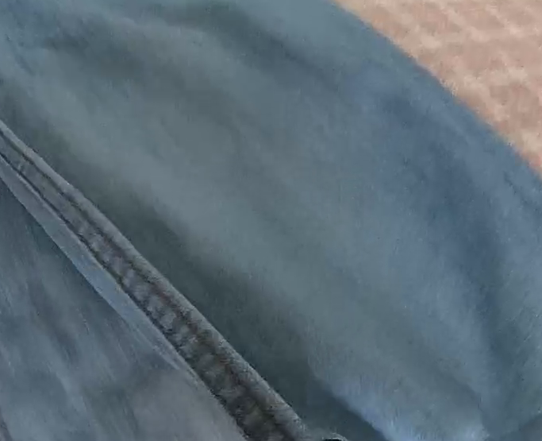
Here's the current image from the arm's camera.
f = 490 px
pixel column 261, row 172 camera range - 191 mm
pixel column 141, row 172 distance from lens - 189 mm
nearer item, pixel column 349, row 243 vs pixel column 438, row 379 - Pixel column 438, row 379
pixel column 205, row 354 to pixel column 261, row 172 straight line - 89 mm
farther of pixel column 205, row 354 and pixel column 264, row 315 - Pixel column 264, row 315
